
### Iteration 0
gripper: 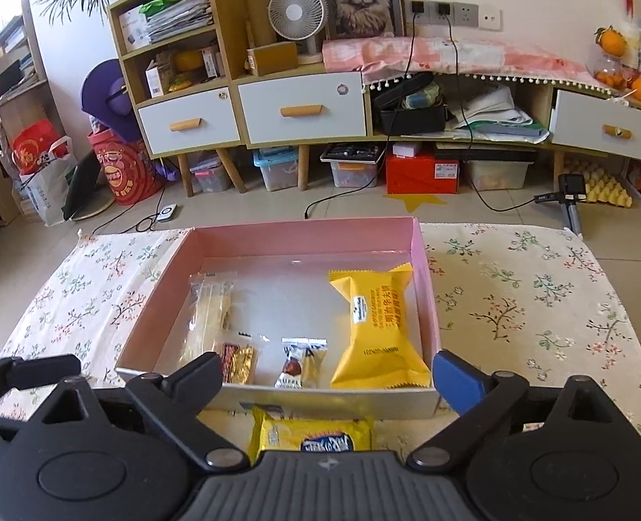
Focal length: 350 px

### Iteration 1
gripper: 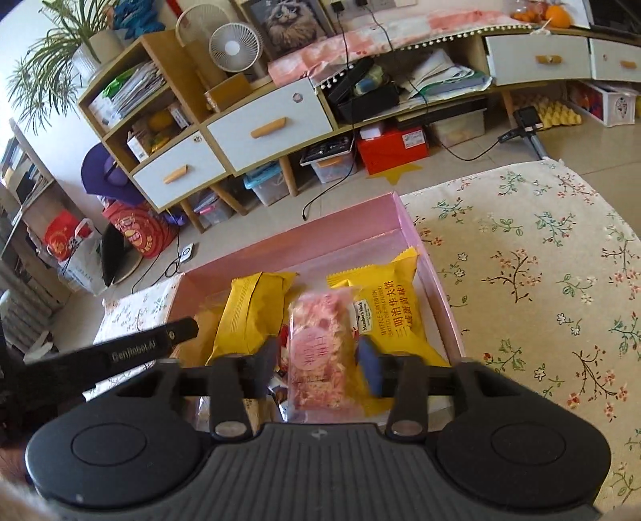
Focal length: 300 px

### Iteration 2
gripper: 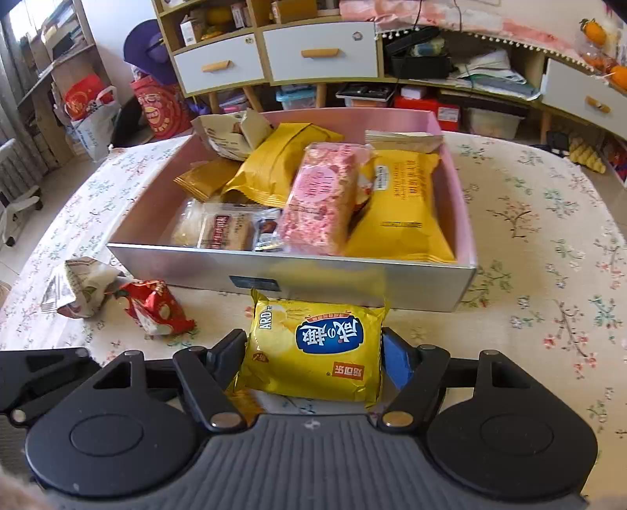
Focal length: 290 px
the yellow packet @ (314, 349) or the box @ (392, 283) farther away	The box
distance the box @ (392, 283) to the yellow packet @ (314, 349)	5.7cm
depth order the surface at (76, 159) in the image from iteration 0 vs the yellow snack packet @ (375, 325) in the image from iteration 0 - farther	The surface at (76, 159) in the image from iteration 0
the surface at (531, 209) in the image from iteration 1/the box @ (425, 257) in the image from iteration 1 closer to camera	The box @ (425, 257) in the image from iteration 1
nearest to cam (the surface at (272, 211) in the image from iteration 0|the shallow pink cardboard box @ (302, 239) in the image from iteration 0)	The shallow pink cardboard box @ (302, 239) in the image from iteration 0
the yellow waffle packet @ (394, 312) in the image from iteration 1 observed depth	17.9cm
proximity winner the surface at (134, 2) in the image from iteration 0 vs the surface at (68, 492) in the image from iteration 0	The surface at (68, 492) in the image from iteration 0
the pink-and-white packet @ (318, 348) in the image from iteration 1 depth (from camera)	17.6cm
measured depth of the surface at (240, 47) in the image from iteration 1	74.2cm
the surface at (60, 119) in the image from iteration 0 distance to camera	136.6cm
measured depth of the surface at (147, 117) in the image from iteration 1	94.5cm
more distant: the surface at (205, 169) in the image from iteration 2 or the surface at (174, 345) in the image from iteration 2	The surface at (205, 169) in the image from iteration 2
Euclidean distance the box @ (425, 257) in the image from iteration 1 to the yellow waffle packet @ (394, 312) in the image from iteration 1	5.0cm
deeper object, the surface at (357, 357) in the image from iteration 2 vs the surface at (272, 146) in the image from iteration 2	The surface at (272, 146) in the image from iteration 2
